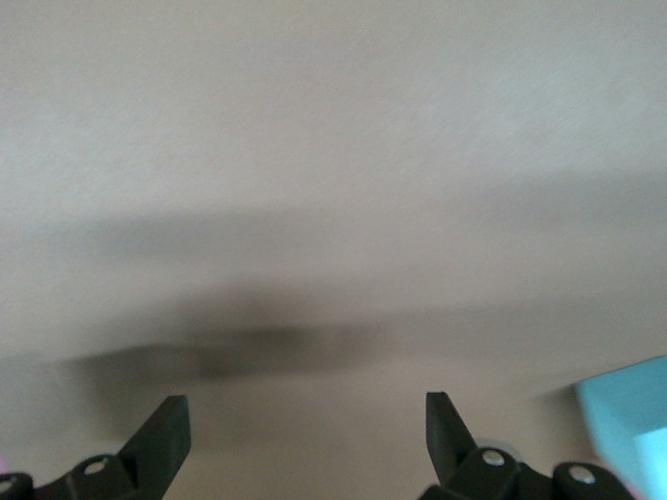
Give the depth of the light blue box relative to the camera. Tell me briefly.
The camera sees the light blue box at a depth of 0.242 meters.
